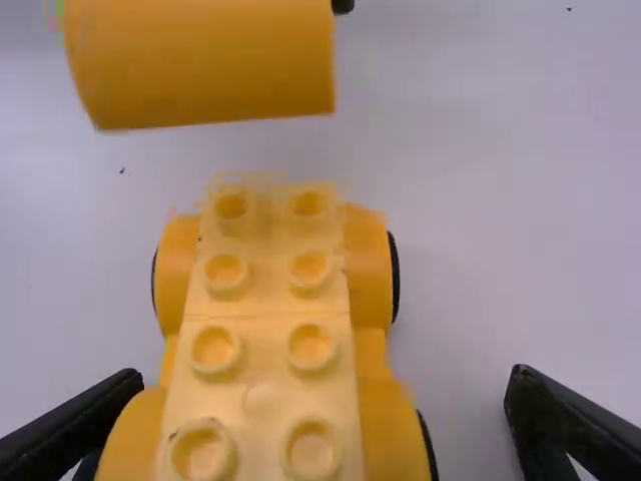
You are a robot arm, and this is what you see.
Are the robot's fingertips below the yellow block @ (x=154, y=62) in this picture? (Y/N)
Y.
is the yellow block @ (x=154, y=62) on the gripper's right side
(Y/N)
N.
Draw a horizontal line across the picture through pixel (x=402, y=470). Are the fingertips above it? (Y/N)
Y.
